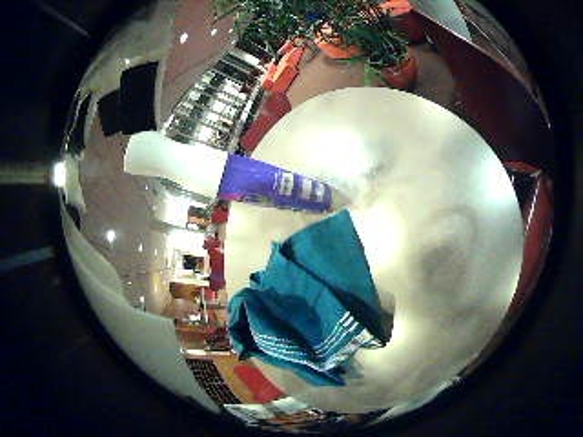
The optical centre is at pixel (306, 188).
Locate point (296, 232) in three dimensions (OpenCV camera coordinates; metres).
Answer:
(-0.024, 0.083, 0.224)

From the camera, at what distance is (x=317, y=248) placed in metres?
0.184

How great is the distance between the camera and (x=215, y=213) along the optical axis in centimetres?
170.3

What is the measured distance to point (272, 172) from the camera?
135 millimetres

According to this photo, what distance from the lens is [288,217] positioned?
0.270 metres

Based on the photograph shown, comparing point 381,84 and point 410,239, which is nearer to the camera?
point 410,239

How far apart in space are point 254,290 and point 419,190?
1.004 feet

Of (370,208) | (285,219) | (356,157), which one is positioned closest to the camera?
(370,208)

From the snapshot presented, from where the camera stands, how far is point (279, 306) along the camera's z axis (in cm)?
16.6

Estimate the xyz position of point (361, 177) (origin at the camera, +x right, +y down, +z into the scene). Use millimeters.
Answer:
(68, -8, 175)

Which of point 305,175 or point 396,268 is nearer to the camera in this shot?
point 396,268

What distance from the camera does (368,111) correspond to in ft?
0.622

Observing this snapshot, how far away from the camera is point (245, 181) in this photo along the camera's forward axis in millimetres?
123

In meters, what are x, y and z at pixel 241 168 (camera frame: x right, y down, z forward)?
(-0.067, -0.014, 0.123)

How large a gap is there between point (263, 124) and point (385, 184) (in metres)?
0.736

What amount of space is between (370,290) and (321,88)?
2338 millimetres

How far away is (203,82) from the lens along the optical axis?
3.213m

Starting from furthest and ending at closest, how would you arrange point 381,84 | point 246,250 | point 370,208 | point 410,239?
point 381,84 > point 246,250 > point 370,208 > point 410,239

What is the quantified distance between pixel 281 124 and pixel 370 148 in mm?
354

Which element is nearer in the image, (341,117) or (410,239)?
(410,239)

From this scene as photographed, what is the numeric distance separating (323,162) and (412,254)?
186 mm

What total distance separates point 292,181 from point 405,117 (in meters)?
0.164

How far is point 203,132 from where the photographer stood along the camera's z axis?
11.889ft
